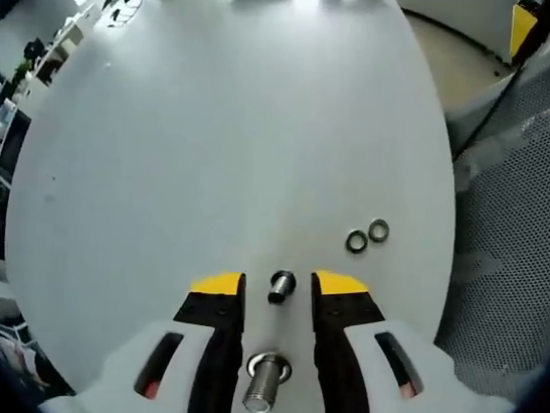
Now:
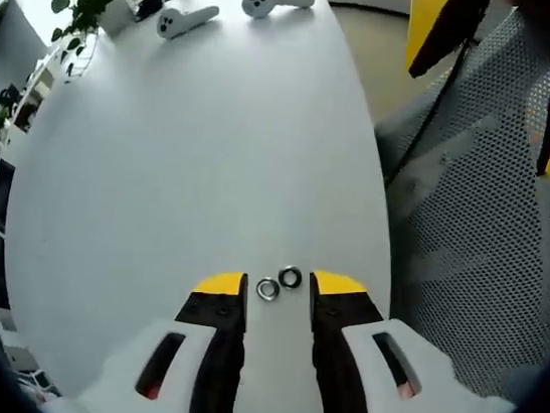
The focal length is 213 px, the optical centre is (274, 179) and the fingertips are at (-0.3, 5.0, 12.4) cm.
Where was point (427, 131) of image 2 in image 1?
[488, 123]
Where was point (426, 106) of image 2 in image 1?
[491, 100]
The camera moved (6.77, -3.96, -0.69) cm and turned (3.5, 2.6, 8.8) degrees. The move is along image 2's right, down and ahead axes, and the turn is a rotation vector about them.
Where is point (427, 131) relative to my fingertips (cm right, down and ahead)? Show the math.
Match in image 1: (488, 123)
Lens distortion: too large to triangulate
Estimated depth ≈ 14.4 cm
Right of the camera ≈ 13.1 cm
Down from the camera ≈ -4.0 cm
Offset = (right, down, depth) - fingertips = (13.1, -4.0, 14.4) - (-0.3, 5.0, 12.4) = (13.4, -9.0, 2.0) cm
Would closing now pinch that exact spot? no
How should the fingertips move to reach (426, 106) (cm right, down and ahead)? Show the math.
Match in image 1: (491, 100)
Lens distortion: too large to triangulate
Estimated depth ≈ 13.8 cm
Right of the camera ≈ 12.8 cm
Down from the camera ≈ -6.1 cm
Offset = (right, down, depth) - fingertips = (12.8, -6.1, 13.8) - (-0.3, 5.0, 12.4) = (13.1, -11.1, 1.4) cm
Would closing now pinch that exact spot? no
